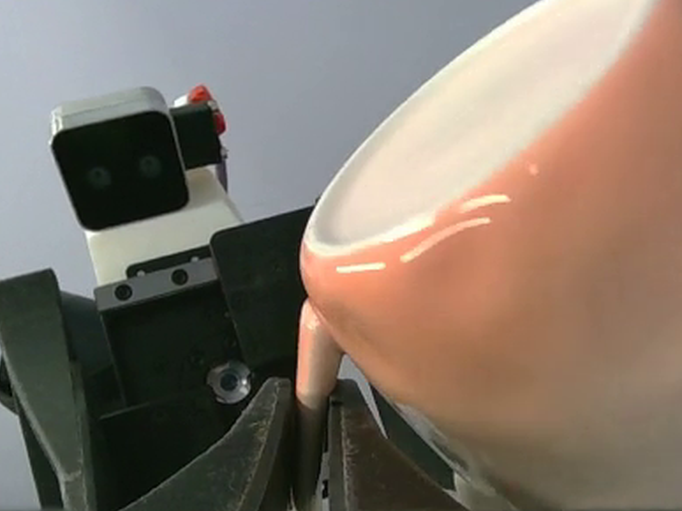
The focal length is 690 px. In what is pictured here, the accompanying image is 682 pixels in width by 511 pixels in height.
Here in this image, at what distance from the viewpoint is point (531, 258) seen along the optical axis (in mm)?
85

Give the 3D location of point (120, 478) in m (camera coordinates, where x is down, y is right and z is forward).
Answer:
(0.071, -0.070, 0.216)

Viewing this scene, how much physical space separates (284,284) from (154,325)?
0.05 m

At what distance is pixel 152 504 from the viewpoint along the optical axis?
0.08m

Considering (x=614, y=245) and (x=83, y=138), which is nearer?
(x=614, y=245)

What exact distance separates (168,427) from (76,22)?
1.878 feet

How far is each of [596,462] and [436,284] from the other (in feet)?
0.13

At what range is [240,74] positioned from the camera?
0.71 metres

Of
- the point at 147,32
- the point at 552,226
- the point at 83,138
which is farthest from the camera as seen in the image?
the point at 147,32

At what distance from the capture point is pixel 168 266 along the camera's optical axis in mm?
253

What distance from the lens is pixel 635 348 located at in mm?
91

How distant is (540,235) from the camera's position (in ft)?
0.28

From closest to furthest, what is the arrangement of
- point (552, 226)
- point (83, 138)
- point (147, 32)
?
point (552, 226) → point (83, 138) → point (147, 32)

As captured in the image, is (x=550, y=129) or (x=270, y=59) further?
(x=270, y=59)

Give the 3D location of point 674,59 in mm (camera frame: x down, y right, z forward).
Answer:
(-24, 40, 84)

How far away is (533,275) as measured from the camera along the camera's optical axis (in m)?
0.09

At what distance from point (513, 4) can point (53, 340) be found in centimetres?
64.0

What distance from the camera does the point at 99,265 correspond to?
255 mm

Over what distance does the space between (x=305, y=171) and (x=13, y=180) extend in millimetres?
298

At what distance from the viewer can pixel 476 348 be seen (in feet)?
0.30

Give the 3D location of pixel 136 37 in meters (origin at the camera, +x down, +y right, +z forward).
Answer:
(-0.212, -0.200, 0.690)

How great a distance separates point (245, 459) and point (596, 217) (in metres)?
0.06

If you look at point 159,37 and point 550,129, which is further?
point 159,37
